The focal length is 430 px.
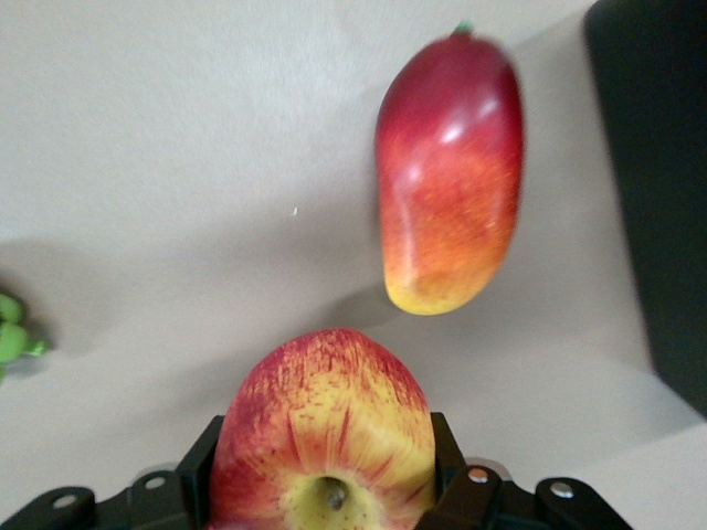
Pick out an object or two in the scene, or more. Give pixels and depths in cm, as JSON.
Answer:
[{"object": "red-and-yellow speckled apple", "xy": [324, 431], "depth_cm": 11.1}, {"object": "mango", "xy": [449, 178], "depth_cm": 16.4}]

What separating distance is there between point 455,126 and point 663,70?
89 millimetres

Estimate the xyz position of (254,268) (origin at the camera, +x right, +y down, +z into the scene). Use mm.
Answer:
(-53, 0, 223)

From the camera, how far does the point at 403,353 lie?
0.244 metres

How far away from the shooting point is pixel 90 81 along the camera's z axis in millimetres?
193

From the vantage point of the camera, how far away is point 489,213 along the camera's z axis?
17.1 centimetres

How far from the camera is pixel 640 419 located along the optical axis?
0.883ft

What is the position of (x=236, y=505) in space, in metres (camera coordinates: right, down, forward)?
(-0.032, 0.063, 0.113)

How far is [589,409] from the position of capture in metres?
0.264

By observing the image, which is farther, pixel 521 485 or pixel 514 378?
pixel 521 485

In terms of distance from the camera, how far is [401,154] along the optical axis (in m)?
0.167

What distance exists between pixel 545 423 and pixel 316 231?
18.5cm

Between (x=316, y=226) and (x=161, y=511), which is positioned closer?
(x=161, y=511)

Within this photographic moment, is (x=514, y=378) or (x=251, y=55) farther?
(x=514, y=378)

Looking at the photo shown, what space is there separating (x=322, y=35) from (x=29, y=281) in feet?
0.622

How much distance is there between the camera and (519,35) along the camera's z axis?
20.2 centimetres

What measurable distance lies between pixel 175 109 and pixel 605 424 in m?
0.305

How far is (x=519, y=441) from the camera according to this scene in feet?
0.876
